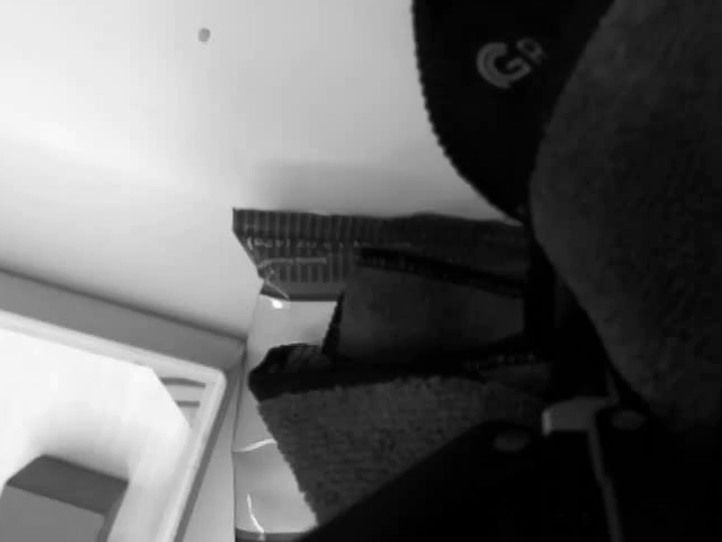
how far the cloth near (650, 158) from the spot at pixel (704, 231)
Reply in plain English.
Between the cloth near (650, 158) and the spot at pixel (704, 231), the distance is 1.4 centimeters.
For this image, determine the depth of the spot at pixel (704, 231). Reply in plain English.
In camera coordinates, the spot at pixel (704, 231) has a depth of 12.2 centimeters.
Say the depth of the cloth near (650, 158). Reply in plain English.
The depth of the cloth near (650, 158) is 12.4 centimeters.
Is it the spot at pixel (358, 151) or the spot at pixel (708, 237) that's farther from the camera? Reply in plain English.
Of the spot at pixel (358, 151) and the spot at pixel (708, 237), the one with the larger depth is the spot at pixel (358, 151).
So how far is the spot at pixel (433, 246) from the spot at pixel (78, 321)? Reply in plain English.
The direct distance between the spot at pixel (433, 246) and the spot at pixel (78, 321) works out to 10.5 centimeters.
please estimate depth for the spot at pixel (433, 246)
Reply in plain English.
In camera coordinates, the spot at pixel (433, 246) has a depth of 26.6 centimeters.
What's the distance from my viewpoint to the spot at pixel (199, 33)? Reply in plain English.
From the viewpoint of this photo, the spot at pixel (199, 33) is 28.5 centimeters away.
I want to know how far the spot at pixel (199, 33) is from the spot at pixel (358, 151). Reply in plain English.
As the crow flies, the spot at pixel (199, 33) to the spot at pixel (358, 151) is 6.3 centimeters.
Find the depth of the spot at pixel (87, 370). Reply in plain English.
The estimated depth of the spot at pixel (87, 370) from the camera is 28.7 centimeters.
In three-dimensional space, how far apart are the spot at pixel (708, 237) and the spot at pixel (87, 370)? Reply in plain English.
As the crow flies, the spot at pixel (708, 237) to the spot at pixel (87, 370) is 22.1 centimeters.
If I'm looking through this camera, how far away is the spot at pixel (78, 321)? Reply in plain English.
The camera sees the spot at pixel (78, 321) at a depth of 24.2 centimeters.
